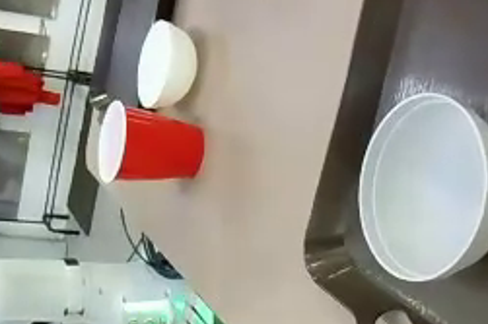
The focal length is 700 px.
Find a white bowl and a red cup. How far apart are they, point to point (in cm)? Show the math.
White bowl: at (436, 169), depth ≈ 44.1 cm
Red cup: at (142, 144), depth ≈ 78.9 cm
Offset across the image ≈ 22.2 cm
Depth offset = 78.9 - 44.1 = 34.8 cm
Straight-line distance = √(offset across the image² + depth offset²) = √(22.2² + 34.8²) = 41.3 cm
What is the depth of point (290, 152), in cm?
65.5
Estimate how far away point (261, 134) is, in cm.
70.6
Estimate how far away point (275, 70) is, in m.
0.694
